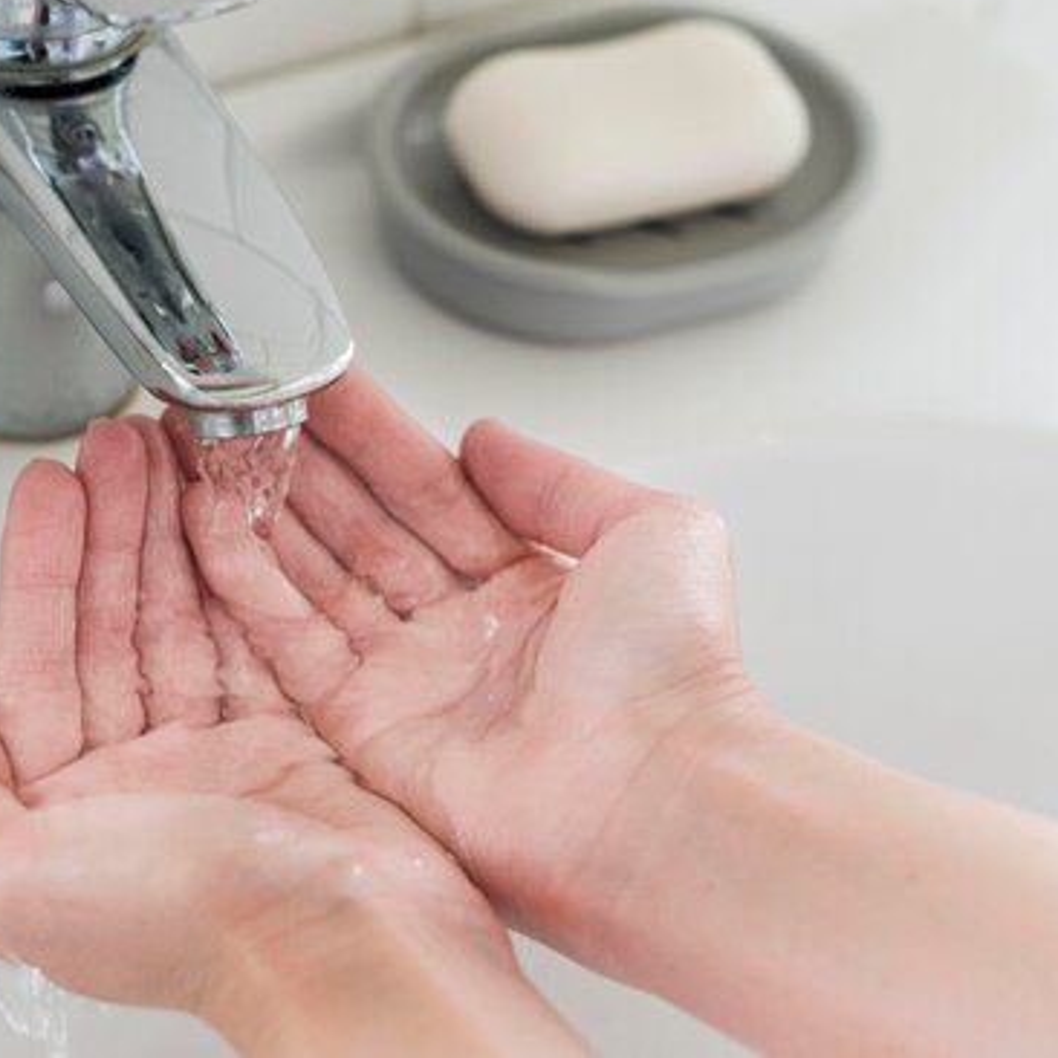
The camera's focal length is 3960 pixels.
- depth to pixel (x=296, y=732): 91 cm.
- pixel (x=903, y=235) / the chrome faucet at (x=93, y=143) distance: 27 cm.
- estimated depth of the gray soap dish: 102 cm.
- nearer item, pixel (x=374, y=65) vs the chrome faucet: The chrome faucet.
